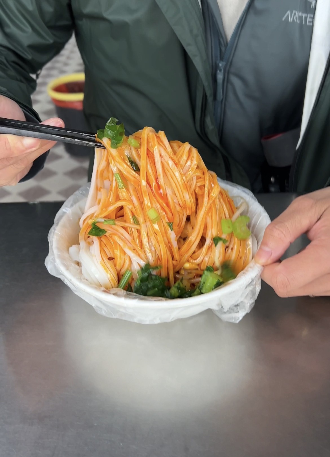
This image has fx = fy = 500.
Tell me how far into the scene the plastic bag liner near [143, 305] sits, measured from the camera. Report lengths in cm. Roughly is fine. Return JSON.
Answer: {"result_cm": 35}
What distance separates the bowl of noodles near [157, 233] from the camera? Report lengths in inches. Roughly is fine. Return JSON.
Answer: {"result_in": 16}
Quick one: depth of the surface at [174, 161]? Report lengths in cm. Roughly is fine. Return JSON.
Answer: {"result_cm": 41}
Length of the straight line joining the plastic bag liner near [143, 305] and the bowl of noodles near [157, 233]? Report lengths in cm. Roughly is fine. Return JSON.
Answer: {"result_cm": 7}
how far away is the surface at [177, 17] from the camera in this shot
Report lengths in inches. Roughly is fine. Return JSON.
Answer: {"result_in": 18}
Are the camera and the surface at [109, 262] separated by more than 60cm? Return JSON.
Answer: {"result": false}
